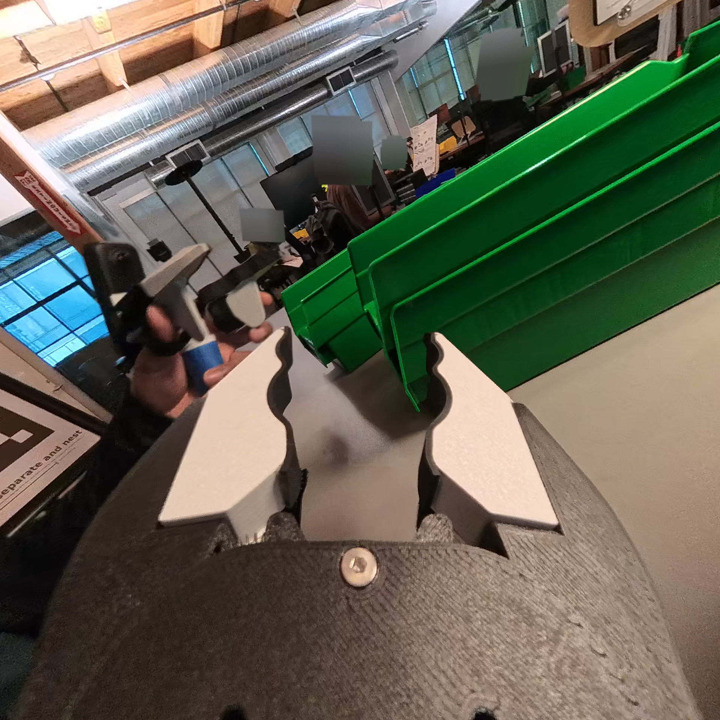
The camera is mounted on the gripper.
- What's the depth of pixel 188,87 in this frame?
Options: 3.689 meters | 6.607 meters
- 3.689 meters
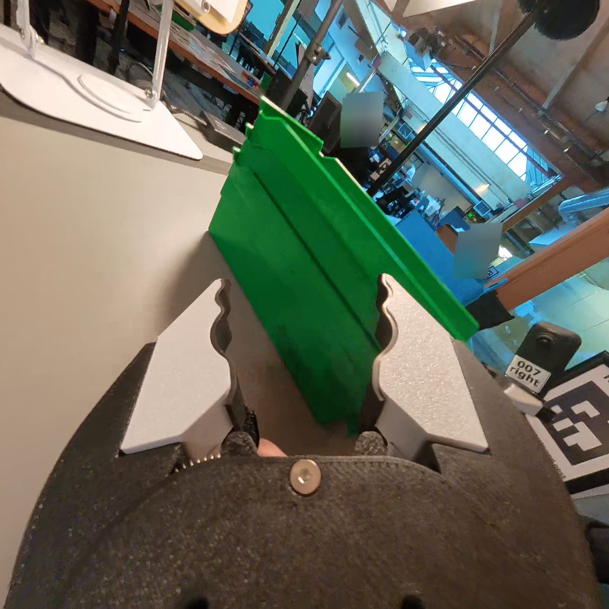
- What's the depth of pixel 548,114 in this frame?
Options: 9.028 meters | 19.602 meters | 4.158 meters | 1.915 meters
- 4.158 meters
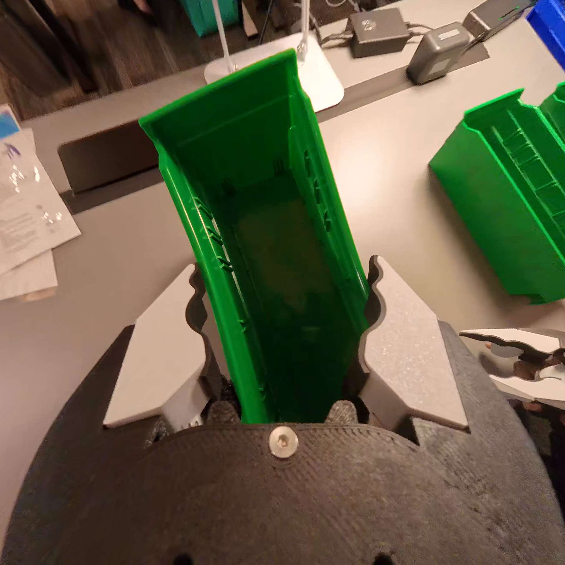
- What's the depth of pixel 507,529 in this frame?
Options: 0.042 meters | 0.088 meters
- 0.042 meters
